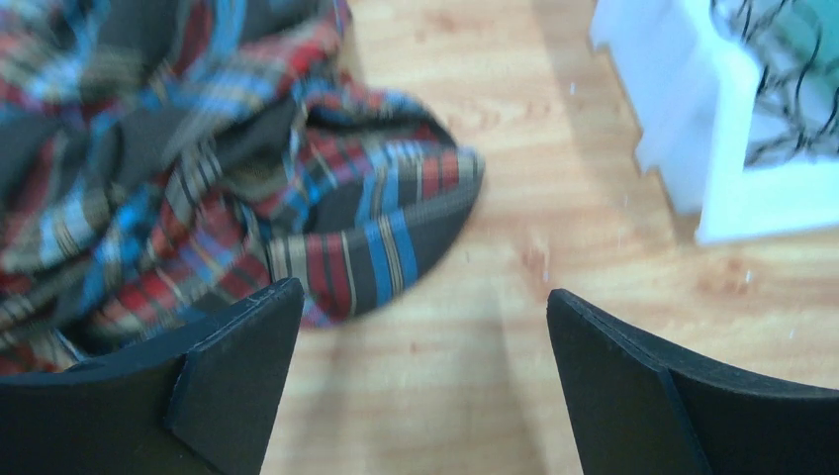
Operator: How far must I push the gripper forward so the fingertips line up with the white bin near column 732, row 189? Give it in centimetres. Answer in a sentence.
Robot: Projected onto the approach axis, the distance from the fingertips to the white bin near column 732, row 189 comes to 4.1 centimetres.
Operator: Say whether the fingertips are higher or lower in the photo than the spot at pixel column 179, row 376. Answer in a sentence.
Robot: The fingertips are higher in the photo.
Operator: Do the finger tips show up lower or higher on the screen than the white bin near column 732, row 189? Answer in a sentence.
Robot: The finger tips are lower in the image.
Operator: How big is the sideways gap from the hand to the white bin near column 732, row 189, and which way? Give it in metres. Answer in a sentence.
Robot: The lateral move that lines the hand up with the white bin near column 732, row 189 is 0.119 metres right.
